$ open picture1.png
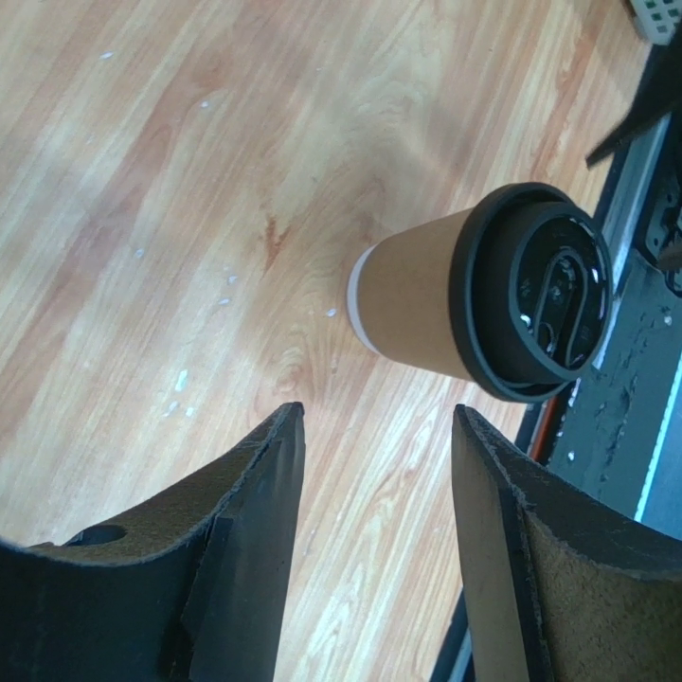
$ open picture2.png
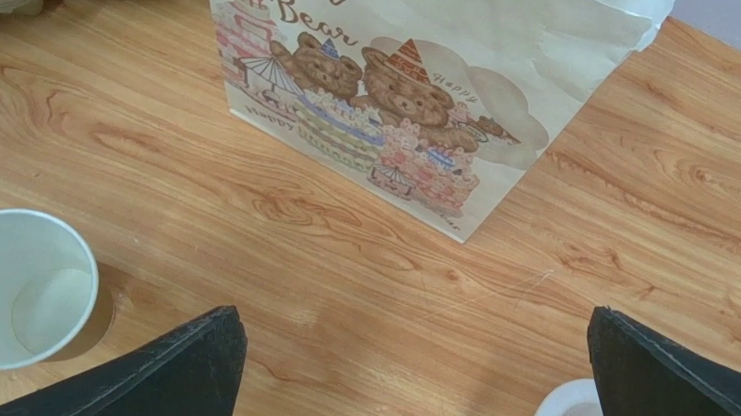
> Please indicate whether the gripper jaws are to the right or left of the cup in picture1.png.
Left.
